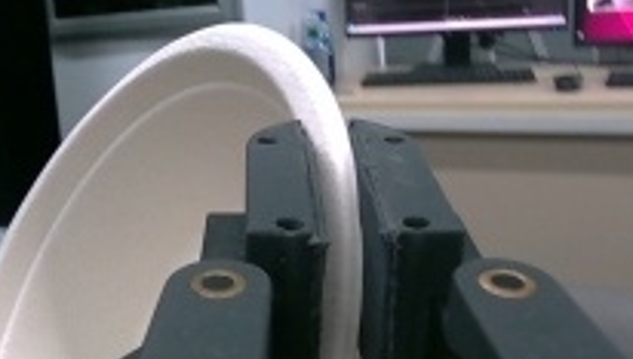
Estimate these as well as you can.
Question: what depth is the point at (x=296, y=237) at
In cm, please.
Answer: Around 7.7 cm

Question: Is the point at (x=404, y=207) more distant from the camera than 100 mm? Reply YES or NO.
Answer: NO

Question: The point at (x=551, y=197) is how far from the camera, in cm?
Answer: Around 146.3 cm

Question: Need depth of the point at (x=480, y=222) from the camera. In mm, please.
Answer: Around 1538 mm

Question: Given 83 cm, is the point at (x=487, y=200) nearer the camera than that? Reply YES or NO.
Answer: NO

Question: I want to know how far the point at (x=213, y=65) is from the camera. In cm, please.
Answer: Around 16.8 cm

